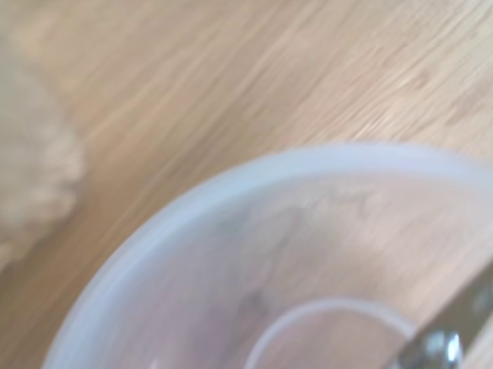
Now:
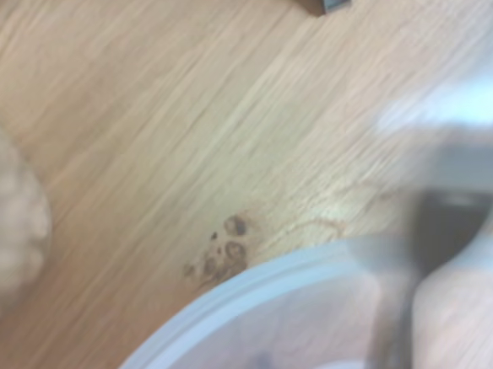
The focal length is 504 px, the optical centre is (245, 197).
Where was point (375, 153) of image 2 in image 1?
[369, 116]
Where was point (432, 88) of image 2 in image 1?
[424, 59]
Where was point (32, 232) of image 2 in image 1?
[67, 176]
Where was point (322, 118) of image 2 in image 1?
[322, 84]
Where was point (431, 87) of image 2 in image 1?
[423, 57]
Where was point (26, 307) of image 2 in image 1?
[60, 241]
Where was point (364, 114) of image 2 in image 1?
[360, 82]
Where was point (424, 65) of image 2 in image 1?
[417, 38]
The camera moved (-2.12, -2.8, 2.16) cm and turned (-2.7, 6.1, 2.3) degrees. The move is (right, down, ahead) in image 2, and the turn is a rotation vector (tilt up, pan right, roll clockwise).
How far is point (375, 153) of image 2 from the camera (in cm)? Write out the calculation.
Match in image 1: (369, 116)
Lens distortion: small
Without the rotation = (369, 116) rotated by (2.7, -6.1, -2.3) degrees = (310, 89)
Parallax in x = 310 - 375 = -65 px
Pixels from centre = 310 - 245 = 65 px
Depth = (focal length * move right - pixels from centre * move ahead) / parallax = (504 * (-2.12) - 65 * 2.16) / (-65) = (-1068.48 - 140.4) / (-65) = -1208.88 / (-65) = 18.6 cm
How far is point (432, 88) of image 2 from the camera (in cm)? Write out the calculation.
Match in image 1: (424, 59)
Lens distortion: small
Without the rotation = (424, 59) rotated by (2.7, -6.1, -2.3) degrees = (362, 32)
Parallax in x = 362 - 432 = -70 px
Pixels from centre = 362 - 245 = 117 px
Depth = (focal length * move right - pixels from centre * move ahead) / parallax = (504 * (-2.12) - 117 * 2.16) / (-70) = (-1068.48 - 252.72) / (-70) = -1321.2 / (-70) = 18.9 cm
